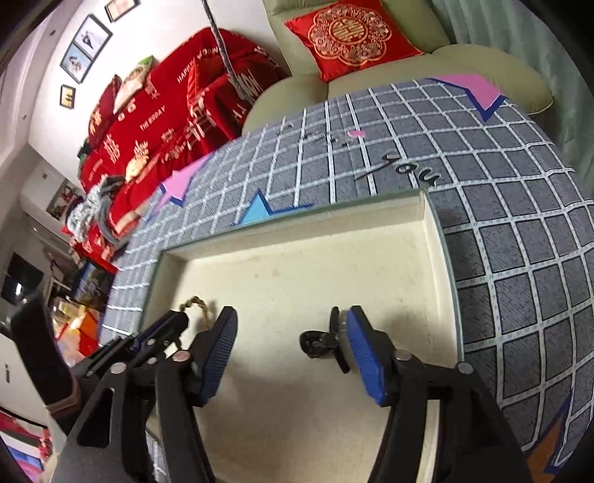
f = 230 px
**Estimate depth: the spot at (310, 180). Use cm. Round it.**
24 centimeters

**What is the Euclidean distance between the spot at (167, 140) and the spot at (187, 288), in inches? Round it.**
62 inches

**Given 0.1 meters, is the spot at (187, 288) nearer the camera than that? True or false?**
false

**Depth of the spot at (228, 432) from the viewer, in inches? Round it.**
6 inches

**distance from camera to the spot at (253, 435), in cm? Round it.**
13 centimeters

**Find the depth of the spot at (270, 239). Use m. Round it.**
0.21 meters

